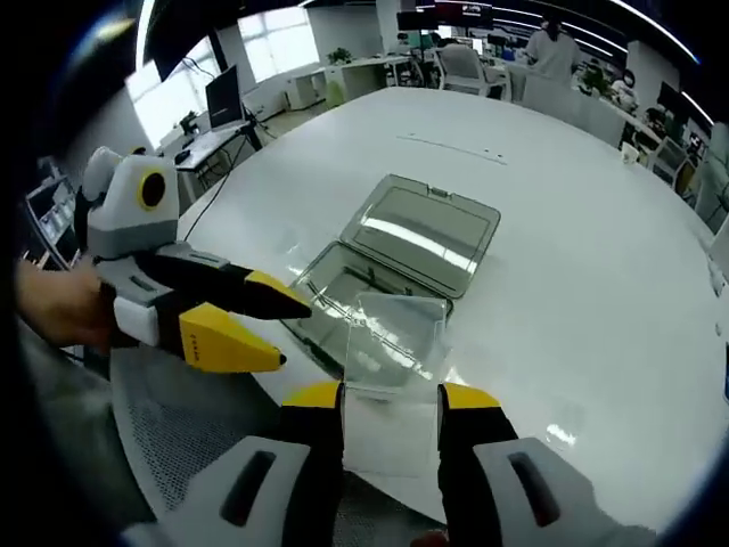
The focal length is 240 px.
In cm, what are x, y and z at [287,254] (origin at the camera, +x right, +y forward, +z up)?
(-15.2, 35.5, 3.6)

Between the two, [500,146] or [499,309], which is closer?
[499,309]

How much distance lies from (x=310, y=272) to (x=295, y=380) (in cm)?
12.7

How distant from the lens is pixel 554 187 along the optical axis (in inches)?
14.86

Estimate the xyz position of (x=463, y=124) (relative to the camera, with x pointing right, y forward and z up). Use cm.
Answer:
(23.0, 57.0, 44.6)

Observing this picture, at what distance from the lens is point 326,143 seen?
59.2 cm

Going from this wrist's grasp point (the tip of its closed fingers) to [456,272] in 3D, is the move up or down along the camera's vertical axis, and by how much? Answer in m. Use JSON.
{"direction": "up", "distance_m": 0.060}

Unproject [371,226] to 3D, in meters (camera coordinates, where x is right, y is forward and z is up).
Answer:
(-0.015, 0.300, 0.065)

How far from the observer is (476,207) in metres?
0.259

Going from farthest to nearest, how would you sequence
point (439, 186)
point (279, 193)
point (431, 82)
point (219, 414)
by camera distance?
point (431, 82)
point (279, 193)
point (439, 186)
point (219, 414)

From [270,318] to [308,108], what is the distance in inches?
182.66

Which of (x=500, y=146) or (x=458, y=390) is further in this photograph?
(x=500, y=146)

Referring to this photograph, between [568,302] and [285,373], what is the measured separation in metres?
0.369

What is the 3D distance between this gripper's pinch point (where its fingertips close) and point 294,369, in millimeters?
177

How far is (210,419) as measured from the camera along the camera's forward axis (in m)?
0.172

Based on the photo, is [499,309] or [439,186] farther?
[439,186]

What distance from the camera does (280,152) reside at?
0.620 metres

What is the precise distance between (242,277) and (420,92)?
1.134 meters

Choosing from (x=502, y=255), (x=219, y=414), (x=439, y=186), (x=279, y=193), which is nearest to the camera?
(x=219, y=414)

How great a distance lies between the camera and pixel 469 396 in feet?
0.287

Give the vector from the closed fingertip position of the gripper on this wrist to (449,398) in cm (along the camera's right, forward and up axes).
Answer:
(1.6, -3.9, 0.5)

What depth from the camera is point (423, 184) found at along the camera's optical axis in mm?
291

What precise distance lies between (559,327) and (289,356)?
33.1cm

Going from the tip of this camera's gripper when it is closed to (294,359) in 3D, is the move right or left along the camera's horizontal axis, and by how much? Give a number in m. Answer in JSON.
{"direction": "left", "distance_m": 0.117}

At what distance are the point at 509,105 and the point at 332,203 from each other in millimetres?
913

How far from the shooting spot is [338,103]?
310.9 cm

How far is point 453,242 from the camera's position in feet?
0.855
